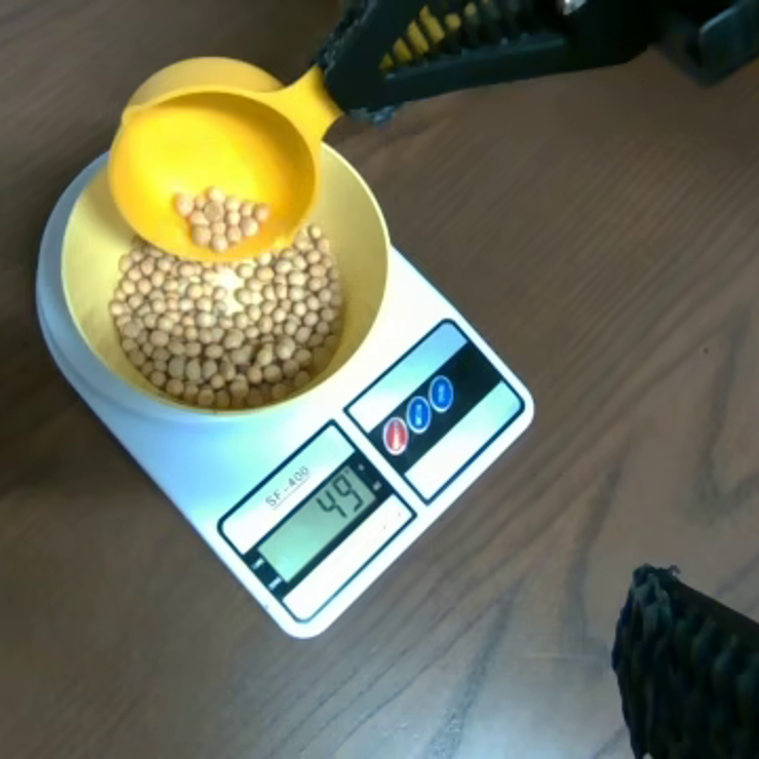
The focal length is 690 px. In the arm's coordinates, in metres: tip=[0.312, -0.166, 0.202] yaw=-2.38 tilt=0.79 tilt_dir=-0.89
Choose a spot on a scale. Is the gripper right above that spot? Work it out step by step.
Scale: pixel (346, 471)
Spot straight below the gripper: (258, 618)
Error right in the image ≈ 0.035 m
Error up in the image ≈ 0.060 m
Image right, in the arm's axes = (cos(yaw), sin(yaw)) = (cos(-2.38), sin(-2.38)) = (-0.724, -0.690)
Image up, in the arm's axes = (-sin(yaw), cos(yaw)) = (0.690, -0.724)
Move = error right × image right + error up × image up = 0.035 × (-0.724, -0.690) + 0.060 × (0.690, -0.724) = (0.016, -0.068) m
Goal = tip + move = (0.312, -0.166) + (0.016, -0.068) = (0.328, -0.234) m
Distance to move = √(0.016² + (-0.068)²) = 0.070 m
Lined up (within 0.02 m)? 0.070 ≥ 0.02, so no
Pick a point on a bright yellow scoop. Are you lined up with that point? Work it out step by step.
Bright yellow scoop: pixel (220, 129)
Spot straight below the gripper: (258, 618)
Error right in the image ≈ -0.018 m
Error up in the image ≈ 0.140 m
Image right, in the arm's axes = (cos(yaw), sin(yaw)) = (cos(-2.38), sin(-2.38)) = (-0.724, -0.690)
Image up, in the arm's axes = (-sin(yaw), cos(yaw)) = (0.690, -0.724)
Move = error right × image right + error up × image up = -0.018 × (-0.724, -0.690) + 0.140 × (0.690, -0.724) = (0.110, -0.089) m
Goal = tip + move = (0.312, -0.166) + (0.110, -0.089) = (0.422, -0.255) m
Distance to move = √(0.110² + (-0.089)²) = 0.141 m
Lined up (within 0.02 m)? 0.141 ≥ 0.02, so no
